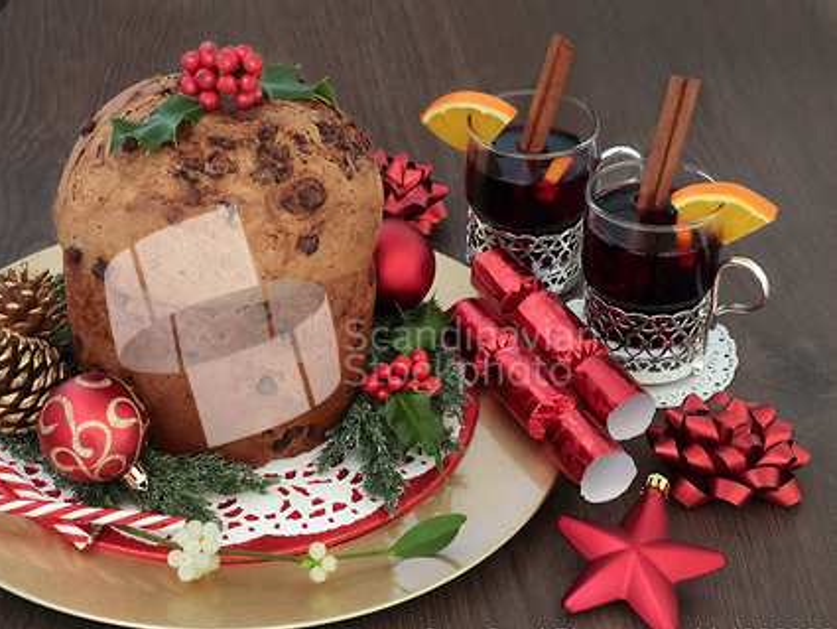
the mulled wine glass at pixel (532, 190) depth from viewpoint ... 775 mm
Distance (the glass mug of red wine at pixel (654, 275), the white paper doily at pixel (278, 503)) ... 216 mm
depth reading for the glass mug of red wine at pixel (654, 275) ... 706 mm
depth at the chocolate panettone cake at pixel (223, 269) ... 623 mm
depth at the striped candy cane at pixel (14, 507) ... 638 mm
sensor-to-white paper doily at pixel (278, 503) distance ... 664 mm
the surface at (824, 564) vs the surface at (822, 178) farther ... The surface at (822, 178)
the surface at (702, 129) depth ... 958 mm
